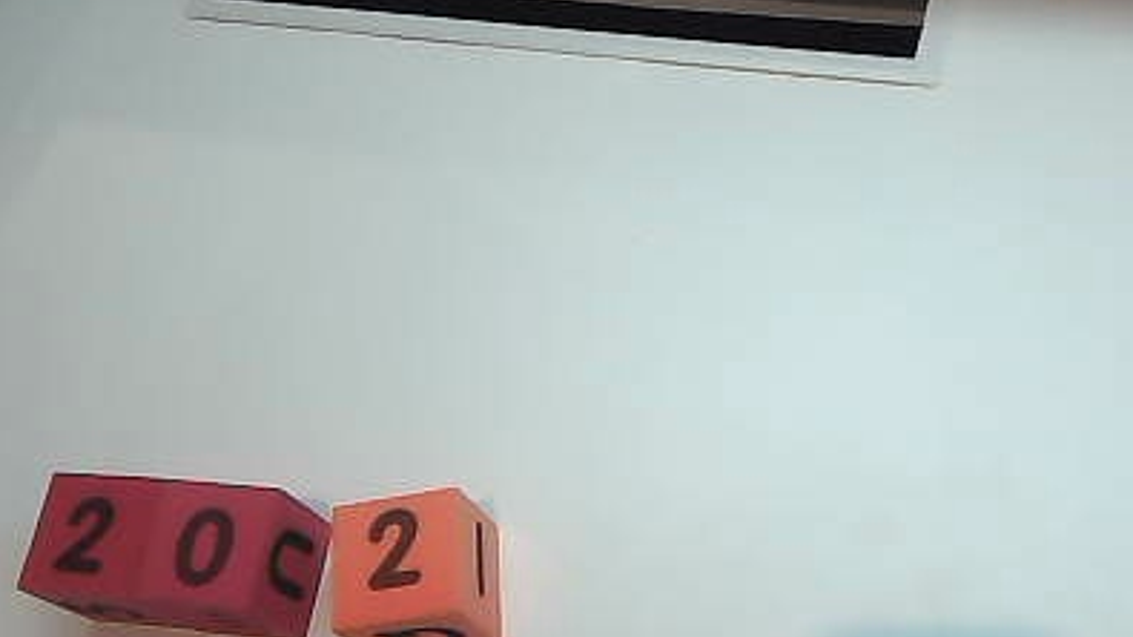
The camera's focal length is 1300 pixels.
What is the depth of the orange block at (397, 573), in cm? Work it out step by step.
Actual size ~ 6.2 cm
Edges: (337, 576), (498, 570)
Apparent size = sqrt((498 - 337)**2 + (576 - 570)**2) = 161 px
Depth = focal length * actual size / apparent size = 1300 * 6.2 / 161 = 50.1 cm
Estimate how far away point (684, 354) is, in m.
0.565
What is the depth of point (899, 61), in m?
0.604
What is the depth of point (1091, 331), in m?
0.536
